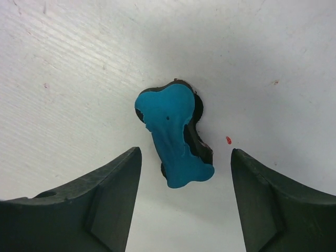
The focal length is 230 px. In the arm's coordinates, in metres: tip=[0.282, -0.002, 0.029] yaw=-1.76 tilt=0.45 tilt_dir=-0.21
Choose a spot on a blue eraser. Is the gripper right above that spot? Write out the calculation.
Blue eraser: pixel (175, 133)
Where the gripper would land: (185, 153)
Error right in the picture ≈ -0.006 m
Error up in the picture ≈ 0.014 m
Picture right, in the arm's axes = (cos(yaw), sin(yaw)) = (cos(-1.76), sin(-1.76)) = (-0.188, -0.982)
Picture up, in the arm's axes = (-sin(yaw), cos(yaw)) = (0.982, -0.188)
Move = error right × picture right + error up × picture up = -0.006 × (-0.188, -0.982) + 0.014 × (0.982, -0.188) = (0.015, 0.003) m
Target = tip + move = (0.282, -0.002) + (0.015, 0.003) = (0.297, 0.001) m
Distance to move = √(0.015² + 0.003²) = 0.015 m
Lined up (within 0.02 m)? 0.015 < 0.02, so yes
